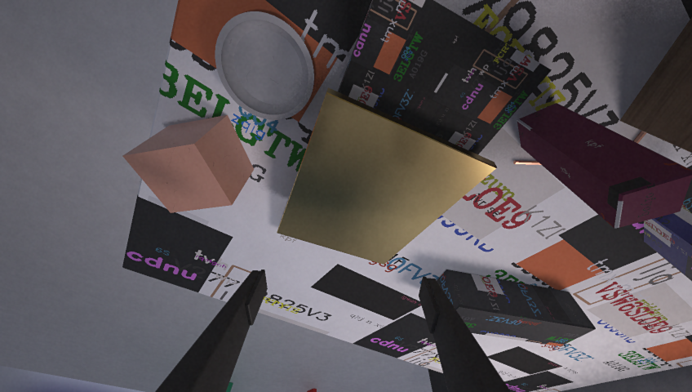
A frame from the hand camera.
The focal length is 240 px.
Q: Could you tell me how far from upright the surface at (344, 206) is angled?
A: approx. 81°
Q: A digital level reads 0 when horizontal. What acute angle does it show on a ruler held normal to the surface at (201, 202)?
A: approx. 90°
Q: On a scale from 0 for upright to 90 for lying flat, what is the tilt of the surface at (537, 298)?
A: approx. 0°
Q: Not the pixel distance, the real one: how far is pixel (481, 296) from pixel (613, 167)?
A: approx. 18.4 cm
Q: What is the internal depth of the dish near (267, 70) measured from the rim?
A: approx. 0.6 cm
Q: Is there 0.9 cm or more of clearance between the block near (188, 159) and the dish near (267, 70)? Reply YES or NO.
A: YES
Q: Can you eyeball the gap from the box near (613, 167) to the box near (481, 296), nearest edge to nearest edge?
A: approx. 14.9 cm
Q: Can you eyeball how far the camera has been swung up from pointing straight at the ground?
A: approx. 38°
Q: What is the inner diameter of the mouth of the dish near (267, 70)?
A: approx. 5.0 cm
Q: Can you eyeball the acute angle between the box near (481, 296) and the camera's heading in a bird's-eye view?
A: approx. 79°
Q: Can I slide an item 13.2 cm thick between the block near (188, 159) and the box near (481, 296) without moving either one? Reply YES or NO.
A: YES
